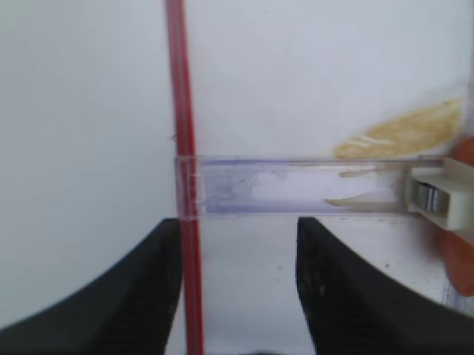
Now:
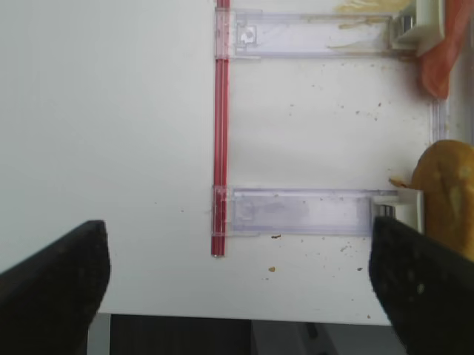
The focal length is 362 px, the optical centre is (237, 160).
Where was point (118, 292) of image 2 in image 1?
out of view
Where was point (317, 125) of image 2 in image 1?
hidden
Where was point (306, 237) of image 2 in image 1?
out of view
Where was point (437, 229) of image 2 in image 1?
out of view
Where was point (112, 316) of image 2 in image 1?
out of view
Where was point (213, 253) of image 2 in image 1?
out of view
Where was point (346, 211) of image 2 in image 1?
out of view
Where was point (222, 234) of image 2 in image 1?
out of view
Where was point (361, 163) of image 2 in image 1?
hidden
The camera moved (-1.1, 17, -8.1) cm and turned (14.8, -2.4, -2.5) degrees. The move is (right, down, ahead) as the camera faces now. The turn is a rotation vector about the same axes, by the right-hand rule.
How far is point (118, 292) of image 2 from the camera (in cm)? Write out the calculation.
In image 1: out of view, so can't triangulate
Depth by eye ≈ 28.7 cm
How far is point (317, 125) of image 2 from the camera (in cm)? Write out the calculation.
In image 1: hidden, so can't triangulate
Depth by eye ≈ 28.3 cm
